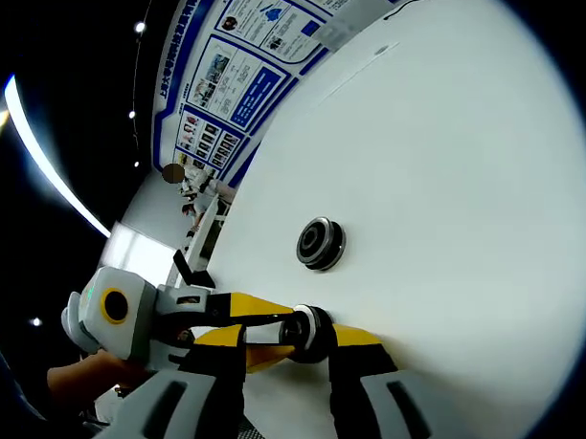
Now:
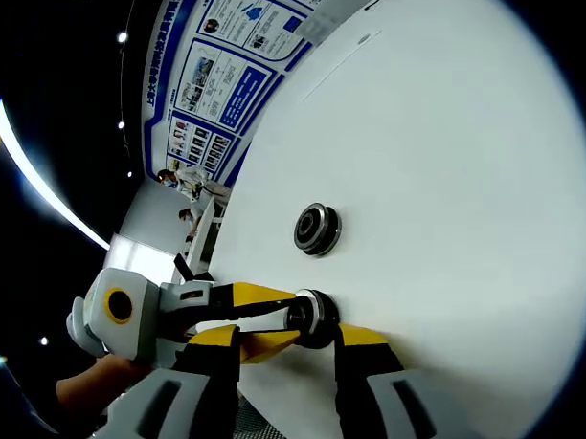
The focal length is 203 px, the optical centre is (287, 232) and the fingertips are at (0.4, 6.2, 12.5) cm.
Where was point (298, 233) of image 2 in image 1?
[301, 247]
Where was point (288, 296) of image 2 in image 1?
[286, 311]
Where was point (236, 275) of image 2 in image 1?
[236, 281]
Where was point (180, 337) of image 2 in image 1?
[174, 340]
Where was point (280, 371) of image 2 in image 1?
[275, 380]
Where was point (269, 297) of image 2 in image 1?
[266, 310]
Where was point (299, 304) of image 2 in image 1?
[296, 319]
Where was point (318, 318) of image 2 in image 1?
[314, 334]
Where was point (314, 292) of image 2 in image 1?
[312, 308]
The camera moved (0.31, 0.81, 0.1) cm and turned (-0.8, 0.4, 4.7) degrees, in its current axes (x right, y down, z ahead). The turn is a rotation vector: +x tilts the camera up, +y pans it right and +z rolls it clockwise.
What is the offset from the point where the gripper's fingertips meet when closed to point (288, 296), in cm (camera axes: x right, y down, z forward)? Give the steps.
Same point in image 1: (286, 311)
Lens distortion: small
Without the rotation = (286, 311) rotated by (0.8, -0.4, -4.7) degrees = (291, 308)
Parallax in y = 308 - 296 = 12 px
Pixels from centre = 308 - 232 = 76 px
Depth = (focal length × move down - pixels from centre × move ahead) / parallax = (203 × 0.81 - 76 × 0.1) / 12 = (164.43 - 7.6) / 12 = 156.83 / 12 = 13.1 cm
Right of the camera ≈ 0.1 cm
Down from the camera ≈ 4.3 cm
From the fingertips = (right, down, depth) - fingertips = (0.1, 4.3, 13.1) - (0.4, 6.2, 12.5) = (-0.3, -1.9, 0.6) cm
Between the fingers? no
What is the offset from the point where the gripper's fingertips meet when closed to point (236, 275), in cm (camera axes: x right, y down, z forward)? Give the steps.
Same point in image 1: (236, 281)
Lens distortion: small
Without the rotation = (236, 281) rotated by (0.8, -0.4, -4.7) degrees = (239, 282)
Parallax in y = 282 - 275 = 7 px, too small to triangulate
Depth ≈ 35.1 cm
Right of the camera ≈ -9.1 cm
Down from the camera ≈ 7.8 cm
From the fingertips = (right, down, depth) - fingertips = (-9.1, 7.8, 35.1) - (0.4, 6.2, 12.5) = (-9.5, 1.6, 22.6) cm
Between the fingers? no
